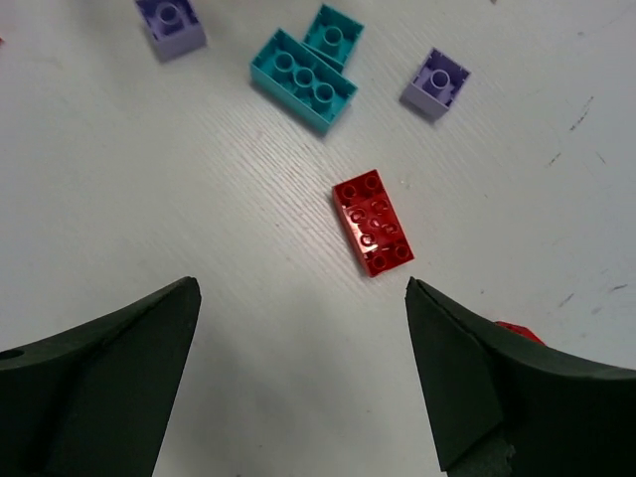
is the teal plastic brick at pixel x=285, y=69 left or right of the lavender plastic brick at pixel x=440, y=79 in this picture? Left
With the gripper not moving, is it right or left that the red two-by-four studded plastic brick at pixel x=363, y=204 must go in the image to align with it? Left
